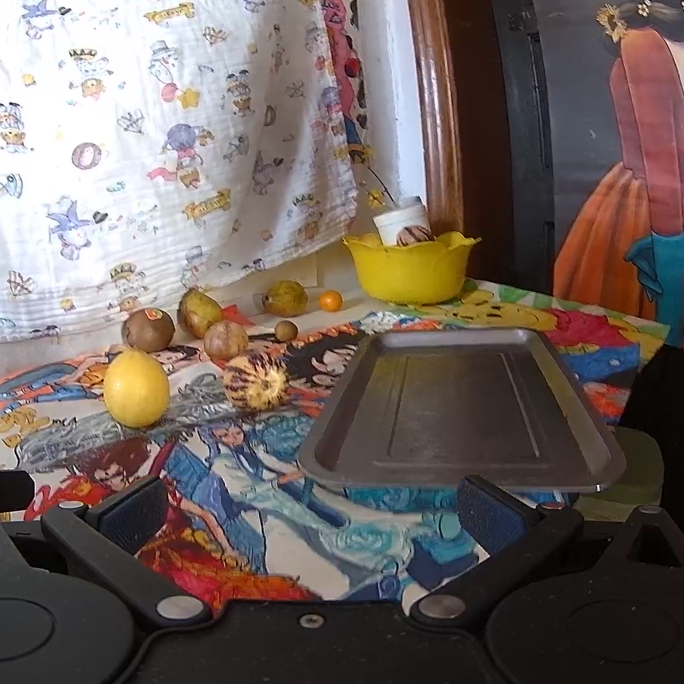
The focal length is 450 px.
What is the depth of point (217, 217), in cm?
55.3
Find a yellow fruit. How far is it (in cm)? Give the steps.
Pixel: (135, 381)
Edges: (136, 350), (136, 428)
Size in pixels = 428 - 350 = 78 px
Real size: about 6.2 cm
Depth = focal length * real size / size in pixels = 450 * 6.2 / 78 = 35.8 cm
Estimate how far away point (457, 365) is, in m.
0.425
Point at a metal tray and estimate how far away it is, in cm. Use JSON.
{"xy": [425, 408], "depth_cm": 35.0}
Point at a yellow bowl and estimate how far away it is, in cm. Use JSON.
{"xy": [425, 273], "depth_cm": 62.0}
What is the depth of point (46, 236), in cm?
42.5
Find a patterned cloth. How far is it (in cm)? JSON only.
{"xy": [63, 144], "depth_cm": 40.4}
